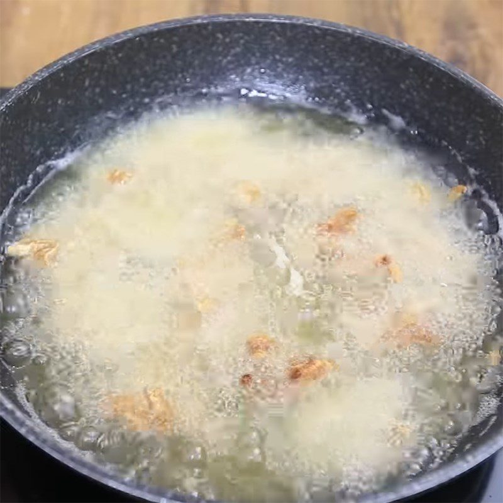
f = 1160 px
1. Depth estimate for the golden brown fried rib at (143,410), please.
roughly 25.1 inches
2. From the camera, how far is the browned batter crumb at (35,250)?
roughly 28.2 inches
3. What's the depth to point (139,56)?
roughly 31.7 inches
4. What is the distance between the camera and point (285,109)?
roughly 33.0 inches
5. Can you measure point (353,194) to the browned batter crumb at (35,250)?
roughly 8.2 inches
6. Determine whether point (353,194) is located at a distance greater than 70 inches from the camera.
nope
